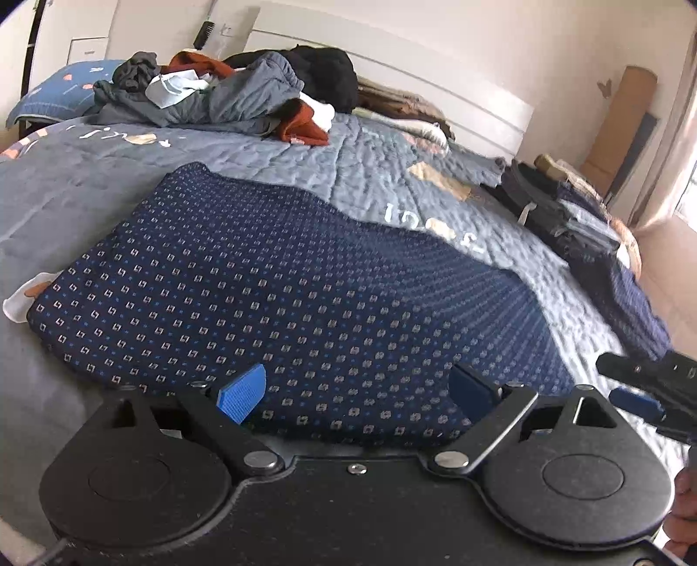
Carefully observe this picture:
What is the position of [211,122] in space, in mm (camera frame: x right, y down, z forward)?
(-282, -322, 535)

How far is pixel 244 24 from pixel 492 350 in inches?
78.77

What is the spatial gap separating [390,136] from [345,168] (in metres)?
0.588

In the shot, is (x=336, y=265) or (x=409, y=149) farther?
(x=409, y=149)

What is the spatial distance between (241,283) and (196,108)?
0.496 m

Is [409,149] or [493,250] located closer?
[493,250]

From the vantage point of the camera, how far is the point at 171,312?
18.4 centimetres

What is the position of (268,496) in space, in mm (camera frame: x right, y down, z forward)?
(-16, 39, 50)

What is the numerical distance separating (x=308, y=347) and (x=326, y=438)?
61 mm

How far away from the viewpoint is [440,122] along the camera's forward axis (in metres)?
1.483

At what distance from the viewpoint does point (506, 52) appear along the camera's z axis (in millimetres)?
1387

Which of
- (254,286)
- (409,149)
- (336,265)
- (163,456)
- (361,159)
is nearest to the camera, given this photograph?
(163,456)

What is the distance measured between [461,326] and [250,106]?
56.1cm

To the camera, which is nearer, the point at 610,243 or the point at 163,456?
the point at 163,456

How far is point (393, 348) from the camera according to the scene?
8.80 inches

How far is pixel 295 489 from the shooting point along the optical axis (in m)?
0.053

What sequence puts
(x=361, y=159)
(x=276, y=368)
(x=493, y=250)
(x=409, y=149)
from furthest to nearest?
(x=409, y=149), (x=361, y=159), (x=493, y=250), (x=276, y=368)

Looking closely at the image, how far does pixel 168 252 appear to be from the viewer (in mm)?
202

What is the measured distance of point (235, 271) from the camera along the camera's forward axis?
0.216m

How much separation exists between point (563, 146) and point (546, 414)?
2269 mm

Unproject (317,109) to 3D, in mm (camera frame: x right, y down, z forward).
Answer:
(-104, -479, 787)

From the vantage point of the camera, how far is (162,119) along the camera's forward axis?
477 mm

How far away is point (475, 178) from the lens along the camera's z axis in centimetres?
109.0
